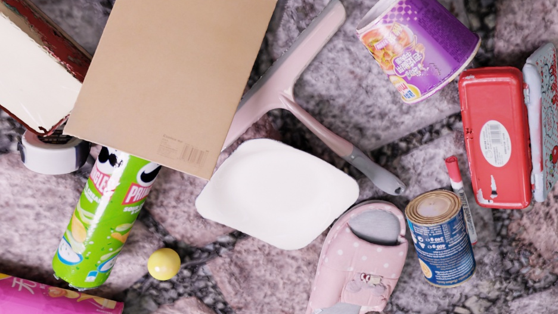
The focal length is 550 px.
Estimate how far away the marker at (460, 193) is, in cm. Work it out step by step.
Edge pixels: (450, 156), (473, 244)
True size across the line of sight ≈ 12.4 cm
Size in pixels = √((473 − 450)² + (244 − 156)²) = 91 px
Depth = focal length × true size ÷ size in pixels = 550 × 12.4 ÷ 91 = 74.9 cm
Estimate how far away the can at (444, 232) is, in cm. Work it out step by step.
Edge pixels: (428, 191), (453, 286)
True size across the line of sight ≈ 13.2 cm
Size in pixels = √((453 − 428)² + (286 − 191)²) = 98 px
Depth = focal length × true size ÷ size in pixels = 550 × 13.2 ÷ 98 = 74.1 cm
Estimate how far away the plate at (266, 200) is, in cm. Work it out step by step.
Edge pixels: (216, 169), (337, 218)
True size across the line of sight ≈ 15.9 cm
Size in pixels = √((337 − 216)² + (218 − 169)²) = 131 px
Depth = focal length × true size ÷ size in pixels = 550 × 15.9 ÷ 131 = 66.8 cm
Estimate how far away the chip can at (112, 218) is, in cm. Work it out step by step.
Edge pixels: (132, 155), (71, 286)
True size across the line of sight ≈ 16.7 cm
Size in pixels = √((132 − 71)² + (286 − 155)²) = 145 px
Depth = focal length × true size ÷ size in pixels = 550 × 16.7 ÷ 145 = 63.3 cm
